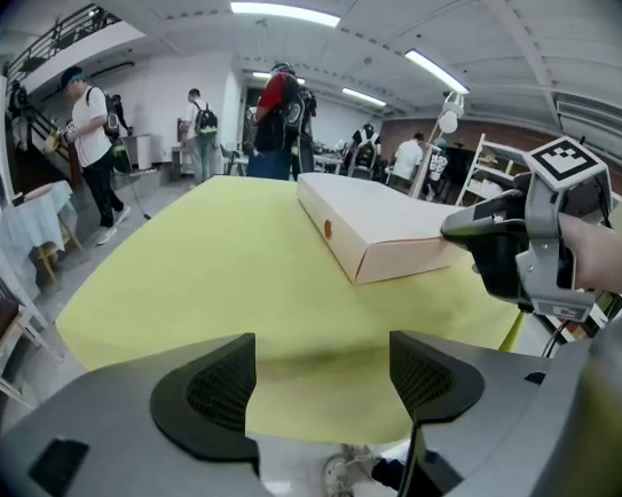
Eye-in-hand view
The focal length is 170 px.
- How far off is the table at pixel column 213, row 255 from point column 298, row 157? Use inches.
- 47 inches
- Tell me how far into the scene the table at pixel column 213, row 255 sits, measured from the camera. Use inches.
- 8 inches
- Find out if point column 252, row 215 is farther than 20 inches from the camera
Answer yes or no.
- no
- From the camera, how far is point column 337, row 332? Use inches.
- 6 inches
